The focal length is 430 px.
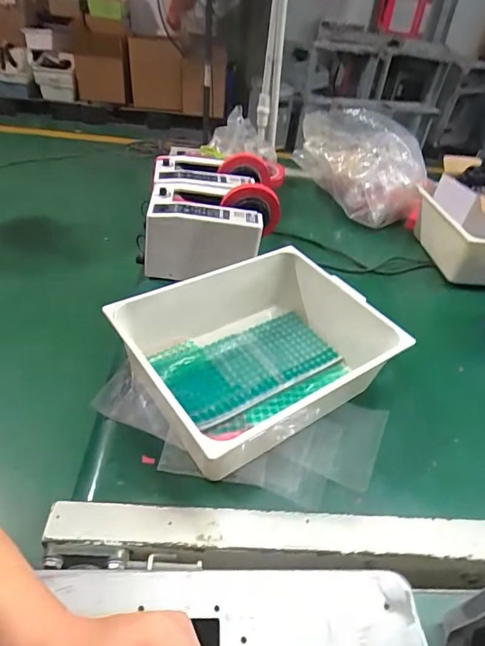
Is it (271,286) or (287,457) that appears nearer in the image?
(287,457)

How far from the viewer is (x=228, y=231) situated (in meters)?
0.80

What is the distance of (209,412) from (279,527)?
180 mm

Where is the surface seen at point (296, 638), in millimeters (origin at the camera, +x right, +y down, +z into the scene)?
(42, 247, 339)

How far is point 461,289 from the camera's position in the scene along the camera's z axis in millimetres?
974

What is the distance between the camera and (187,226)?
0.79 metres

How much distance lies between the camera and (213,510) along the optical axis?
1.723 feet

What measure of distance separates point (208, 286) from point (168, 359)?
5.29 inches

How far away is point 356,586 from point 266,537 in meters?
0.16

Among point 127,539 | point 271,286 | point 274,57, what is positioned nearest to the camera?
point 127,539

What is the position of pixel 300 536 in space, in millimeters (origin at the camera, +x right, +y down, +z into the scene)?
(69, 253, 514)

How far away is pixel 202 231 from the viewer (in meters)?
0.80

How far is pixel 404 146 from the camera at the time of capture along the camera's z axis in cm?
103.5

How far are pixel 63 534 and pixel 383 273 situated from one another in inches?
30.92

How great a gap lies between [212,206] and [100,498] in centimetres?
51.7

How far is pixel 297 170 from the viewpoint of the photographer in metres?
1.31

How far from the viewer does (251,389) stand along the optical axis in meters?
0.66

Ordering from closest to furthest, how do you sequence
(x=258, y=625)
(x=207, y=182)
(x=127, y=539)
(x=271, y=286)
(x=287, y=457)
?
1. (x=258, y=625)
2. (x=127, y=539)
3. (x=287, y=457)
4. (x=271, y=286)
5. (x=207, y=182)

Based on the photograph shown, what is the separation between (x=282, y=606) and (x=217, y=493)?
203 millimetres

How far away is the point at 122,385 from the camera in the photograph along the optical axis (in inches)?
25.96

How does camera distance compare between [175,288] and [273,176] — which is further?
[273,176]

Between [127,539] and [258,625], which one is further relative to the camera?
[127,539]

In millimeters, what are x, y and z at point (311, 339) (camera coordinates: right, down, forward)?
(120, 29, 749)
